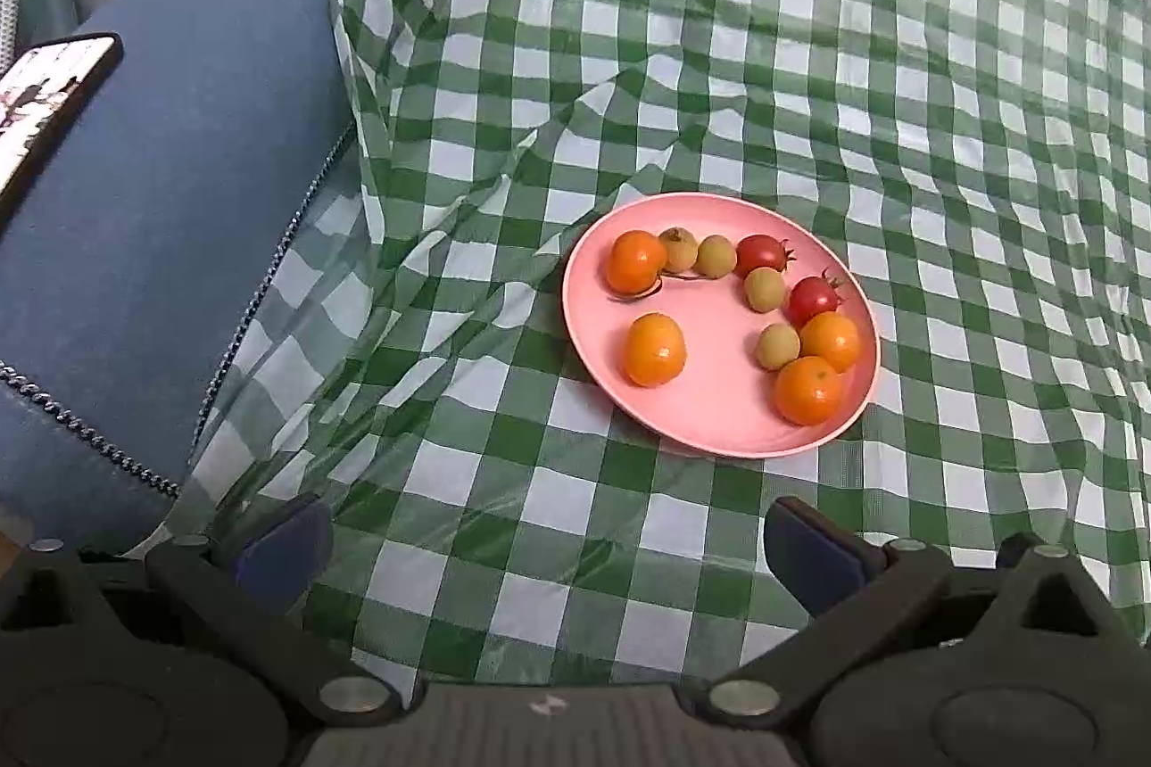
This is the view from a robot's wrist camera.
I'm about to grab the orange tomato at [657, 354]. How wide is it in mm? Approximately 34 mm.
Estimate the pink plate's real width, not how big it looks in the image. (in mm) It's about 197 mm across.
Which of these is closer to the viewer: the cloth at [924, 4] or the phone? The phone, it seems.
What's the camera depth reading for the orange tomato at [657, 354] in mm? It's about 353 mm away.
